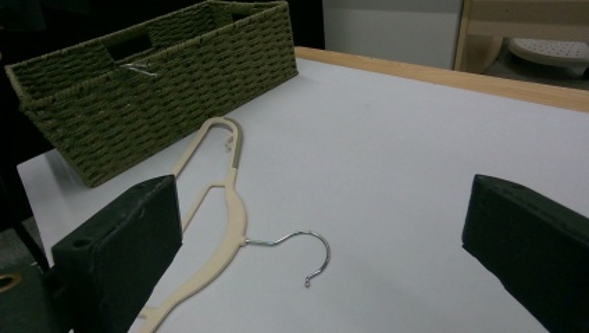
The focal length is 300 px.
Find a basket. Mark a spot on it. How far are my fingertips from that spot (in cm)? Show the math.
Where the fingertips would meet: pixel (317, 183), depth ~ 11.2 cm
Basket: pixel (160, 63), depth ~ 38.3 cm
Forward = object depth - fingertip depth = 38.3 - 11.2 = 27.1 cm
Right of the fingertips ~ -17.9 cm
Down from the fingertips ~ -13.8 cm
Distance = sqrt(forward**2 + right**2 + down**2) = sqrt(27.1**2 + (-17.9)**2 + (-13.8)**2) = 35.3 cm
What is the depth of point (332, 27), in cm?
167.9
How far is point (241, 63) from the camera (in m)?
0.460
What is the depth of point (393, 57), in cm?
155.7
